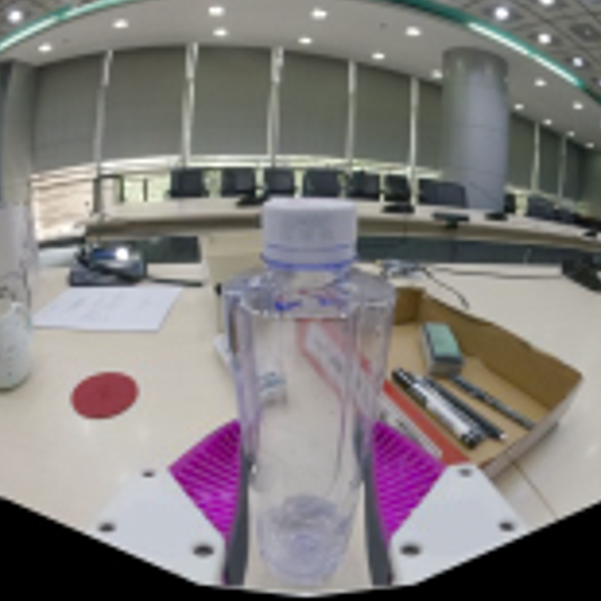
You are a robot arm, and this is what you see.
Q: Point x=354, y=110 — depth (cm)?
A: 518.5 centimetres
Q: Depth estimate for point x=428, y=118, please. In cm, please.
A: 562.5 centimetres
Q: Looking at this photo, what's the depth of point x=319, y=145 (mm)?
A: 5264 millimetres
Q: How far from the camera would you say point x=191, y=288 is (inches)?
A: 27.3 inches
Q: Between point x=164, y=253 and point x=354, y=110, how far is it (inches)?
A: 180.3 inches
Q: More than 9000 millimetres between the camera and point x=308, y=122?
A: No
